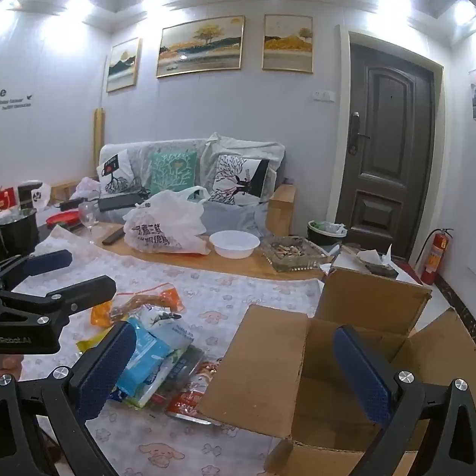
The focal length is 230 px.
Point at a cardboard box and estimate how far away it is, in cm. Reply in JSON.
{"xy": [280, 384], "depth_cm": 17.4}
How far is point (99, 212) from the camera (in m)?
1.423
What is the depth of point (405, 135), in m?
1.435
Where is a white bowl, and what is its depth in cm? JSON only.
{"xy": [229, 243], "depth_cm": 68.1}
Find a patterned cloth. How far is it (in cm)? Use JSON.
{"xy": [160, 452], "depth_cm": 18.7}
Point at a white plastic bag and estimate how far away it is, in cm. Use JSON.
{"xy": [166, 223], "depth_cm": 56.3}
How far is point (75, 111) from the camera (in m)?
1.564
